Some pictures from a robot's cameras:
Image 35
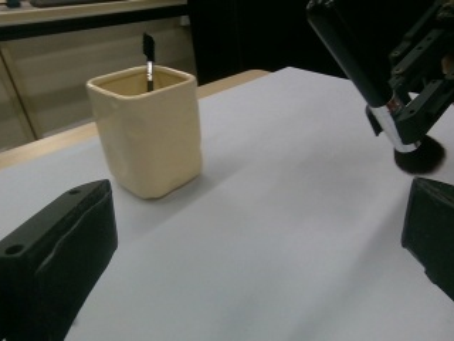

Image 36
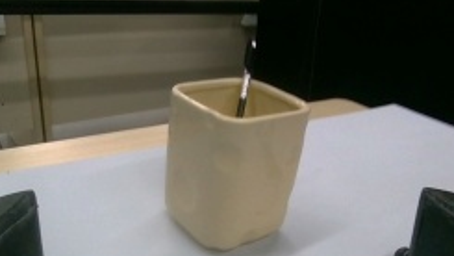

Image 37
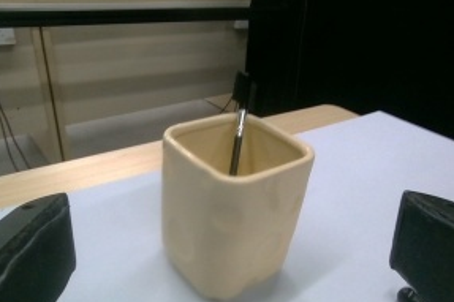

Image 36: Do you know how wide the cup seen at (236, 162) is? 9.5 cm
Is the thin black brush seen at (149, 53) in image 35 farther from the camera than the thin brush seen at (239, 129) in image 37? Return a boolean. true
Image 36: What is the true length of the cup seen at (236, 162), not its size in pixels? 13.8 cm
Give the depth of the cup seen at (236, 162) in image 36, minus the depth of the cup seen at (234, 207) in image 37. 6.4 cm
